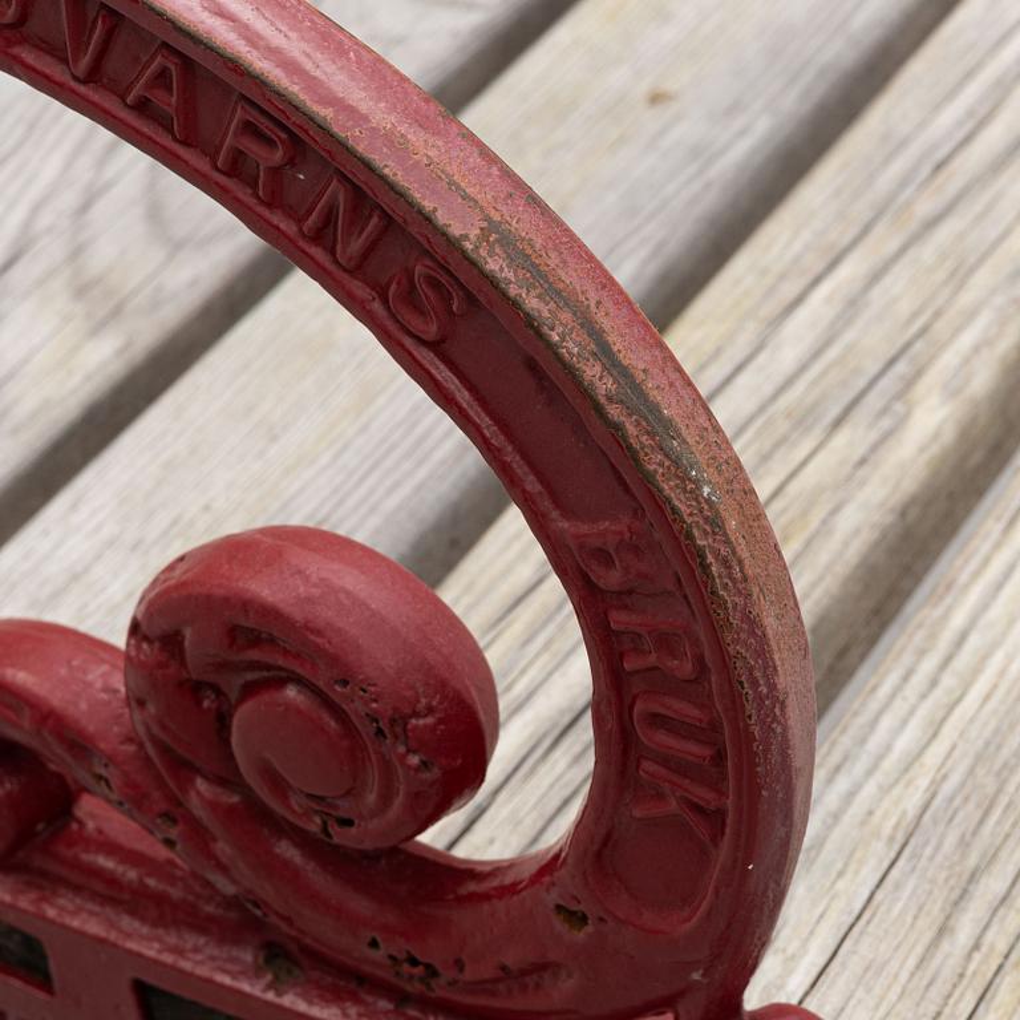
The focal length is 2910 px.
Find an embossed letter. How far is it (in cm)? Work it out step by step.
Location: (619, 557)
Edge pixels: (570, 530), (670, 582)
Size in the image = sqrt((670 - 570)**2 + (582 - 530)**2) = 113 px
Physical size ~ 2.0 cm
Distance = focal length * physical size / size in the image = 2910 * 2.0 / 113 = 51.5 cm
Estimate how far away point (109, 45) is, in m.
0.52
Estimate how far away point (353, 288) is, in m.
0.52
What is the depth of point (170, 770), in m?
0.60
